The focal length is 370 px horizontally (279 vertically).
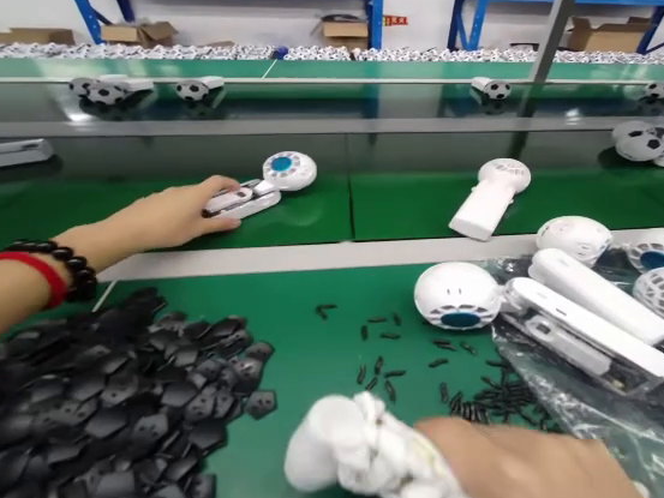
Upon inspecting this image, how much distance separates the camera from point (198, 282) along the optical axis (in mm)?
385

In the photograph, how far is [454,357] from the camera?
30.0 centimetres

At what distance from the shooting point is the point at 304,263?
0.40m

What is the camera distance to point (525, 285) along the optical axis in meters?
0.28

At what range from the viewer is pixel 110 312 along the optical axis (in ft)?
1.17

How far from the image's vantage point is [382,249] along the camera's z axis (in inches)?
15.68

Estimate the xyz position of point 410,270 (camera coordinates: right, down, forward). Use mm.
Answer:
(77, 26, 375)

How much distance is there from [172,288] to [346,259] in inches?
6.29

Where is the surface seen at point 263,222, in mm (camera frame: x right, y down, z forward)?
(-84, -46, 484)

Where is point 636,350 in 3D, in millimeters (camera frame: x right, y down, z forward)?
(195, 86, 244)

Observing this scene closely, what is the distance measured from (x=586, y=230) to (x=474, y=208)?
4.47 inches

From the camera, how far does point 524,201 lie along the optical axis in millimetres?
486

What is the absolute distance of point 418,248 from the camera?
0.39 m

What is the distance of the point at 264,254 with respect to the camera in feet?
1.35

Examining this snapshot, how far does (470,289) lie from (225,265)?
24.0 cm
